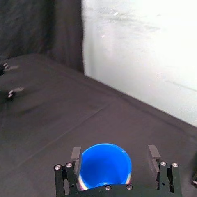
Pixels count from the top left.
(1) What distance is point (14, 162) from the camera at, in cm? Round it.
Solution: 32
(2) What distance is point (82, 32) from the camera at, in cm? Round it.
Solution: 84
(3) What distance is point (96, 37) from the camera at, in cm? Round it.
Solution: 88
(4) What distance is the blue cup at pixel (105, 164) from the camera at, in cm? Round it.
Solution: 24
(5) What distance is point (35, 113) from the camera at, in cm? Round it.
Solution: 44
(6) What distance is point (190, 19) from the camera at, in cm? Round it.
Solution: 52
